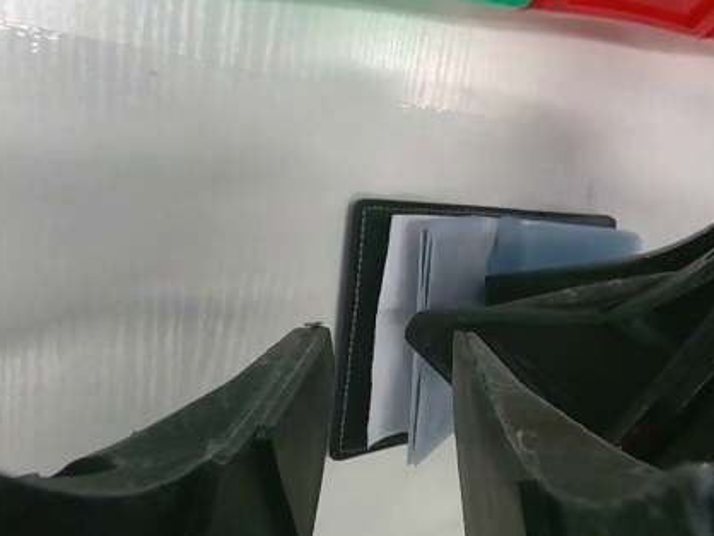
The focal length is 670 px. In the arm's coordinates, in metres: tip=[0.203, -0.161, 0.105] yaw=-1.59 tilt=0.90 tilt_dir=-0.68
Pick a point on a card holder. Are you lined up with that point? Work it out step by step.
Card holder: pixel (371, 215)
Going straight down, the gripper lands at: (211, 265)
Error right in the image ≈ 0.062 m
Error up in the image ≈ 0.011 m
Image right, in the arm's axes = (cos(yaw), sin(yaw)) = (cos(-1.59), sin(-1.59)) = (-0.019, -1.000)
Image up, in the arm's axes = (-sin(yaw), cos(yaw)) = (1.000, -0.019)
Move = error right · image right + error up · image up = 0.062 · (-0.019, -1.000) + 0.011 · (1.000, -0.019) = (0.010, -0.062) m
New position = tip + move = (0.203, -0.161) + (0.010, -0.062) = (0.213, -0.223) m
Length of the move = √(0.010² + (-0.062)²) = 0.063 m
Lined up (within 0.02 m)? 0.063 ≥ 0.02, so no
